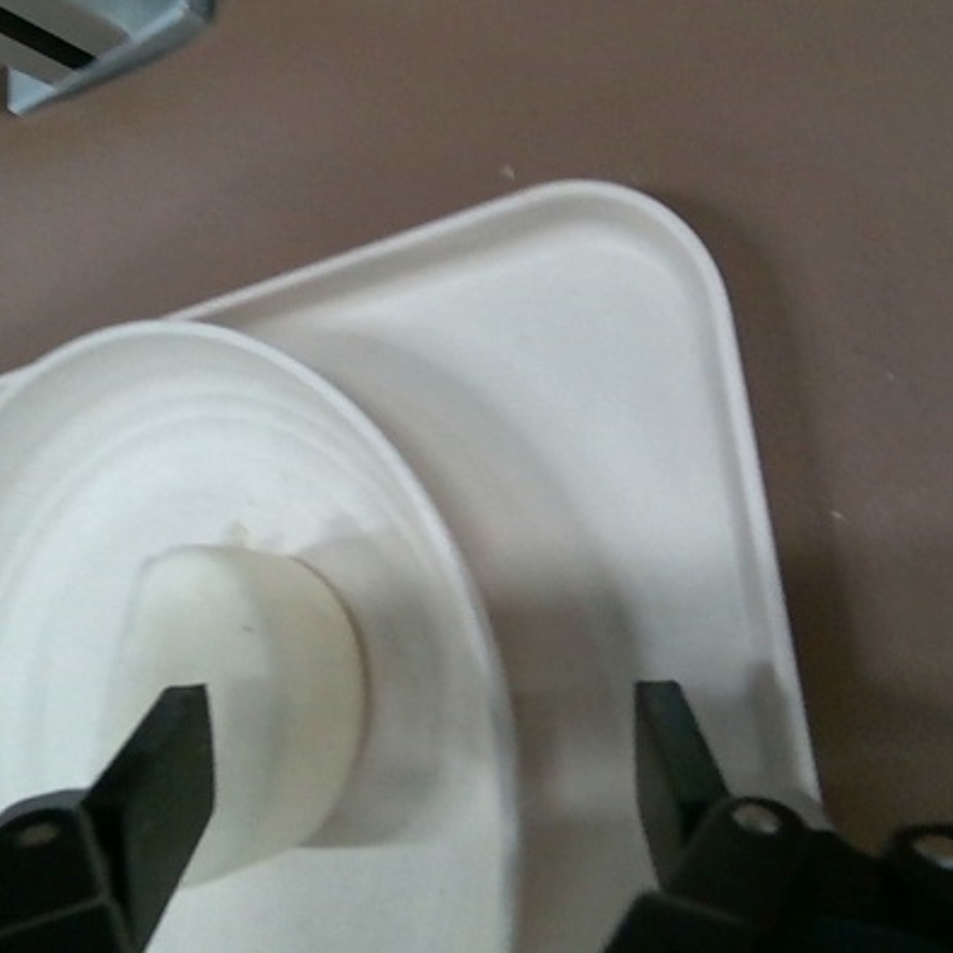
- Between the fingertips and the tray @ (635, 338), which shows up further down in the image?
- the fingertips
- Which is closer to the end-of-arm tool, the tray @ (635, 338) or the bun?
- the bun
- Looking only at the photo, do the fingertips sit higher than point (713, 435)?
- no
